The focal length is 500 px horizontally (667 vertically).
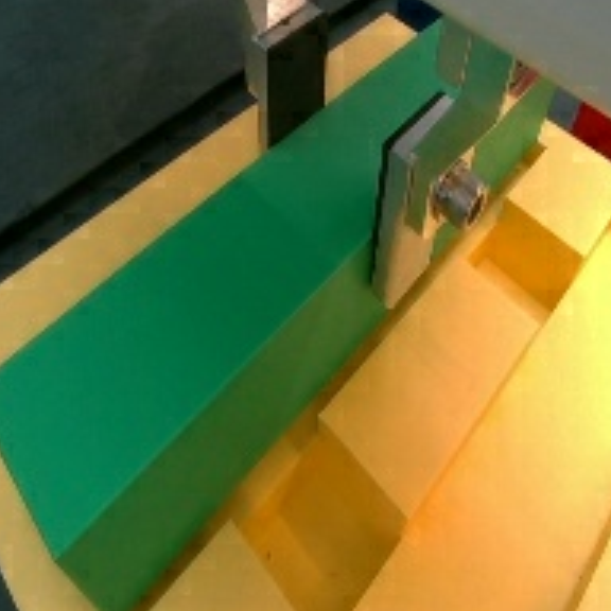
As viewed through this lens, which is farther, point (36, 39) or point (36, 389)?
point (36, 39)

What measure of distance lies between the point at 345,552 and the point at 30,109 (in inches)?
8.49

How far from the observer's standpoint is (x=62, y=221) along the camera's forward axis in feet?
0.828

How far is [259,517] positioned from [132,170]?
181 millimetres

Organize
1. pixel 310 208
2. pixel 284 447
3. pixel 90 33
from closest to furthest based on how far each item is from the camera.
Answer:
1. pixel 310 208
2. pixel 284 447
3. pixel 90 33

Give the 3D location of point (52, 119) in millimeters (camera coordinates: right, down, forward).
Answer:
(-126, -69, 248)

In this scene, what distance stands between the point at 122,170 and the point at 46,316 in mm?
129

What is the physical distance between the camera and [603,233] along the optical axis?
19.1cm

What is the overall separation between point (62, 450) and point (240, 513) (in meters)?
0.057

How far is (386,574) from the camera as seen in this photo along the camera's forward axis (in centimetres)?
13.0

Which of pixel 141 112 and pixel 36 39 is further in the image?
pixel 141 112

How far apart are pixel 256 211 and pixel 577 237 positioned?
0.407 ft

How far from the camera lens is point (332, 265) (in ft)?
0.394

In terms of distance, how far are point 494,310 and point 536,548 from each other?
5.7cm

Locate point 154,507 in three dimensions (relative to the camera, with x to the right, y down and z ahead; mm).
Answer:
(-32, 32, 103)

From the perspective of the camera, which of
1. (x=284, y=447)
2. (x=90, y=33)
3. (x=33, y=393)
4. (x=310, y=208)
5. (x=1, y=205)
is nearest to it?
(x=33, y=393)

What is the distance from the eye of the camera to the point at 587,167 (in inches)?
7.86

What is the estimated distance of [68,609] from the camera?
0.116 metres

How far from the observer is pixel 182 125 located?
28.9 centimetres

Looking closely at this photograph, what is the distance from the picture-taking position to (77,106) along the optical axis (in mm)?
255

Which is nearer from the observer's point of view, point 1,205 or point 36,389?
point 36,389

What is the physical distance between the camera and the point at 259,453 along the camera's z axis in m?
0.133

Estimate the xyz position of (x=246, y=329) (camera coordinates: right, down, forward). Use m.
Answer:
(-0.013, 0.004, 0.110)
